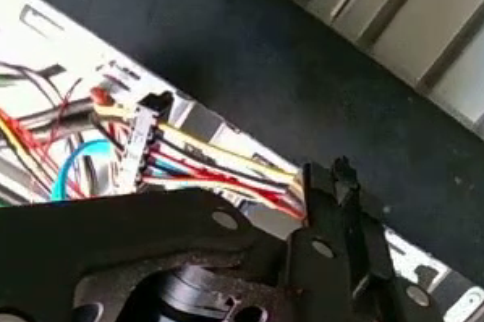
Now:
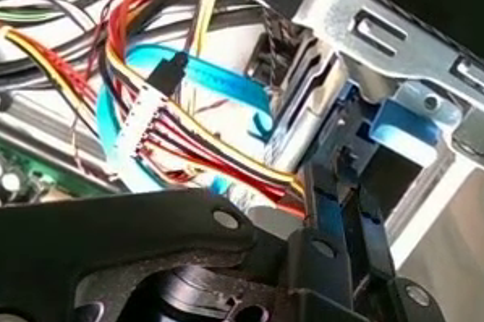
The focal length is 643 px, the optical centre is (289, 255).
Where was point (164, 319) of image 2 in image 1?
on the gripper
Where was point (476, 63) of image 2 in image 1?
hidden
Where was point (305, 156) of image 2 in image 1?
hidden
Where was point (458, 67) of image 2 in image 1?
hidden
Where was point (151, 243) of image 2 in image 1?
on the gripper
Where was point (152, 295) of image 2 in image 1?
on the gripper
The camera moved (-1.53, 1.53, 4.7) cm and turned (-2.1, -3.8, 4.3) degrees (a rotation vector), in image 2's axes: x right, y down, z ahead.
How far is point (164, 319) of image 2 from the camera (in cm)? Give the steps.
Match in image 1: it moves with the camera, so can't triangulate
Depth by eye ~ 11.0 cm
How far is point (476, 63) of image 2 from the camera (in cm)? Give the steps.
Match in image 1: hidden, so can't triangulate
Depth by eye ~ 13.6 cm
